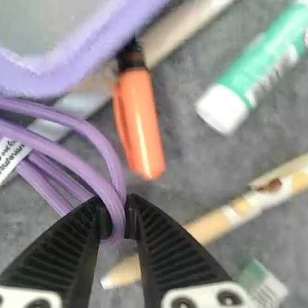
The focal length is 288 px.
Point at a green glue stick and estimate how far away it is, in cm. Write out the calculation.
Position in the image: (264, 64)
Edges: (252, 42), (283, 71)
Span in the image = sqrt((283 - 252)^2 + (71 - 42)^2) = 42 px
Real span ≈ 1.9 cm
Distance = focal length * real span / span in the image = 288 * 1.9 / 42 = 13.0 cm
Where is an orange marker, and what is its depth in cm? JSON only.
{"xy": [139, 128], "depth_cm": 11.1}
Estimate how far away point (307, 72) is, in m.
0.145
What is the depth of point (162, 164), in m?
0.117
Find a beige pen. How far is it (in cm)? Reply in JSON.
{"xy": [251, 205], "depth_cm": 14.1}
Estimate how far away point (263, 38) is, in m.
0.125
